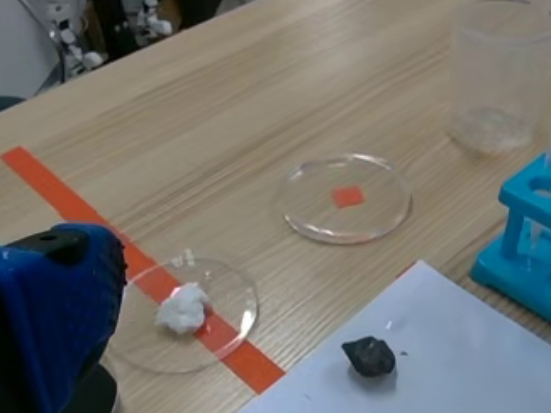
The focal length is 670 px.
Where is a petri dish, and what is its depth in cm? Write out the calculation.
Position in the image: (343, 198)
Edges: (278, 198), (411, 198)
Span in pixels = 411 - 278 = 133 px
Actual span ≈ 9.3 cm
Depth = focal length · actual span / span in pixels = 670 · 9.3 / 133 = 46.8 cm
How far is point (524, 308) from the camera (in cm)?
39.0
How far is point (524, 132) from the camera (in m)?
0.494
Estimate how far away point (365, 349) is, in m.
0.352
